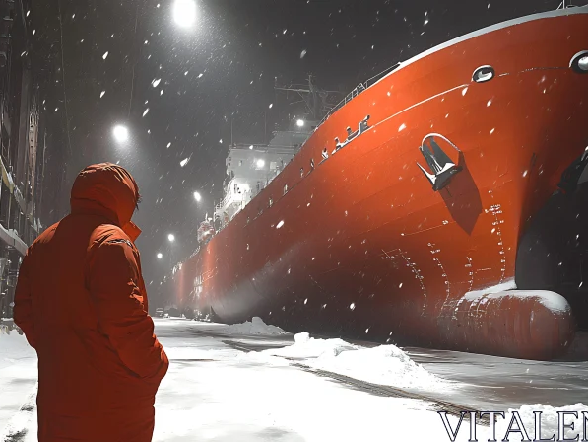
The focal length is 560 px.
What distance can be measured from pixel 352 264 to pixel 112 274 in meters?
11.9

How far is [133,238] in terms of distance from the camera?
2096mm

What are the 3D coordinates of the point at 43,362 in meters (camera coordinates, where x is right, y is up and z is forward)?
(-0.77, -0.43, 1.75)

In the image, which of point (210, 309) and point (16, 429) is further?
point (210, 309)

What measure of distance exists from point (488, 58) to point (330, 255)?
6.00 meters

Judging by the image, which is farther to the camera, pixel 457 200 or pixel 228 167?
pixel 228 167

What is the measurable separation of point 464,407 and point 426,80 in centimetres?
809

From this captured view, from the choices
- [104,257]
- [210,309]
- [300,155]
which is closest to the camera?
[104,257]

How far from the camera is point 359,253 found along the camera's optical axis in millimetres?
12981

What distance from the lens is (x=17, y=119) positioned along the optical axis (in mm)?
15834

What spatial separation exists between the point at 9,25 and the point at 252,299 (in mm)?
12920

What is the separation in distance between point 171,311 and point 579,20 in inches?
1876

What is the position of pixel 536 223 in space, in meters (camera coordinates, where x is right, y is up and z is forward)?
(7.25, -0.07, 16.69)

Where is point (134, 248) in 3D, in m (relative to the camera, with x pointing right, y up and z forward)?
(-0.51, -0.09, 1.81)

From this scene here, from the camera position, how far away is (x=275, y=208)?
1826 centimetres

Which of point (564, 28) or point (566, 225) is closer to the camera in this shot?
point (564, 28)

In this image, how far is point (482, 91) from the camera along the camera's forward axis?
10.5 meters

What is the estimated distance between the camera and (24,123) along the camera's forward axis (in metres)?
16.4

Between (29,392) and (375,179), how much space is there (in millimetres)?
8471

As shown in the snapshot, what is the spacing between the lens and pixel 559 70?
398 inches

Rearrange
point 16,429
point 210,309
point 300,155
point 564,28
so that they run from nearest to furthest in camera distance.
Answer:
point 16,429, point 564,28, point 300,155, point 210,309

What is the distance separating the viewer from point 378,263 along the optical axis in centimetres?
1250

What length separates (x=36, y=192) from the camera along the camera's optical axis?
73.9ft
